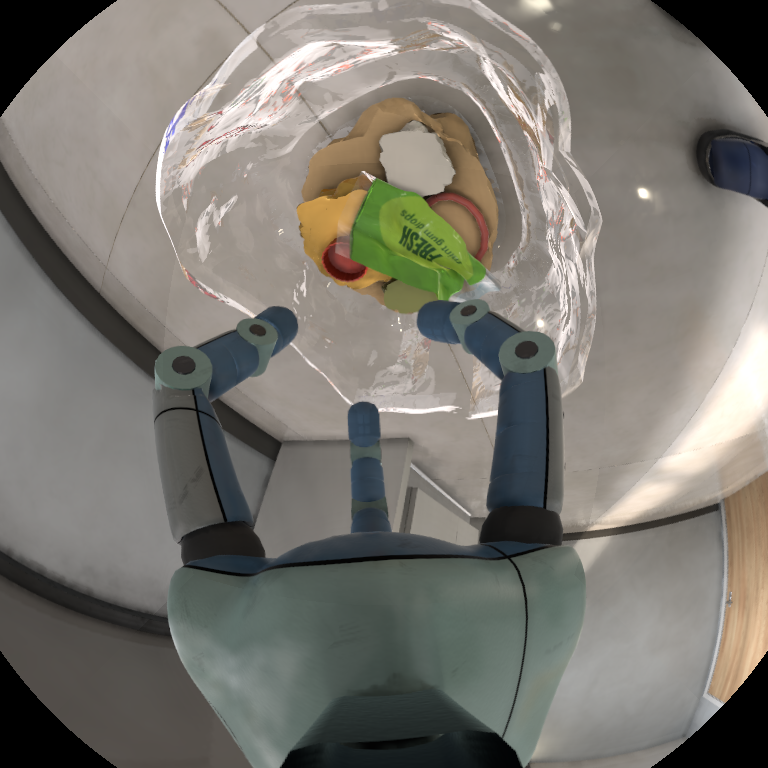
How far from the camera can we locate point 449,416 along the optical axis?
24.43 inches

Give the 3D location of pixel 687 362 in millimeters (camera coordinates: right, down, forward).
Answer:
(575, -41, 308)

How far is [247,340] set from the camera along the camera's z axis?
8.7cm

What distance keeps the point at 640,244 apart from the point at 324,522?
0.884 meters

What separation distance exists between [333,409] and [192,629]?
68.5cm

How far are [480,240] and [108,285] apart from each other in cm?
82.5

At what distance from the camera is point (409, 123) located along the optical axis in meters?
0.140

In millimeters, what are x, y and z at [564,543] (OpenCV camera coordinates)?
(1751, 1547, 2033)

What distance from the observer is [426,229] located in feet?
0.633

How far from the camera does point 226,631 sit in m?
0.024

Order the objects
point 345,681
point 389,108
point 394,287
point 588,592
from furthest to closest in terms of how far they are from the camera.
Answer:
1. point 588,592
2. point 394,287
3. point 389,108
4. point 345,681

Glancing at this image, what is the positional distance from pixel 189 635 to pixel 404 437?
0.746m

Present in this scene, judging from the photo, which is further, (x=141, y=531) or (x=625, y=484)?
(x=625, y=484)

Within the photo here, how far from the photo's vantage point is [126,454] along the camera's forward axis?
523 mm

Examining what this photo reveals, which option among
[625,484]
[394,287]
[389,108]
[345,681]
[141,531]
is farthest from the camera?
[625,484]

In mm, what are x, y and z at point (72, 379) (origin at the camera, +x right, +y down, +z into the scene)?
(-801, -12, 402)

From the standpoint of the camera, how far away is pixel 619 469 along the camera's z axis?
0.721 meters

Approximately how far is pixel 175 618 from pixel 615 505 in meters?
1.879

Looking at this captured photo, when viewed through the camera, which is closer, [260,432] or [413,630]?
[413,630]

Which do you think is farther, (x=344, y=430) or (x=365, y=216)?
(x=344, y=430)

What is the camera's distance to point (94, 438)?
1.459ft

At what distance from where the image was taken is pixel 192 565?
0.110ft
